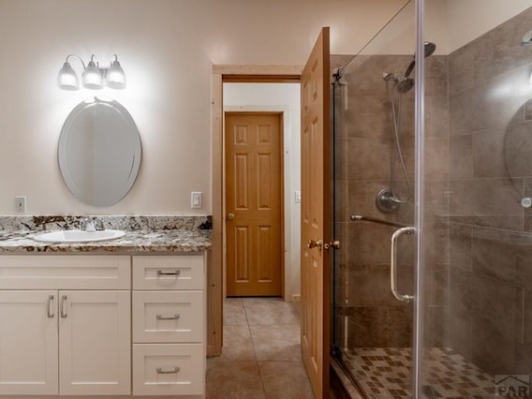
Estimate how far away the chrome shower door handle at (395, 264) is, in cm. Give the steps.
Edge pixels: (402, 227), (401, 301)
Real size ≈ 34.8 cm
Apparent size = sqrt((402 - 401)^2 + (301 - 227)^2) = 74 px
Focal length ≈ 350 px
Distance from the camera = focal length * real size / apparent size = 350 * 34.8 / 74 = 164.6 cm
